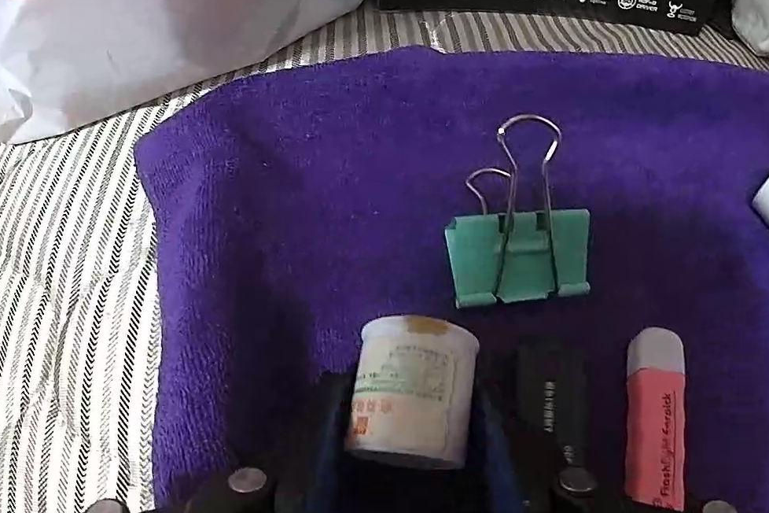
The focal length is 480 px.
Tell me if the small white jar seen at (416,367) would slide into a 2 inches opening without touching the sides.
Yes.

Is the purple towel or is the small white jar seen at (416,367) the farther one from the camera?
The purple towel.

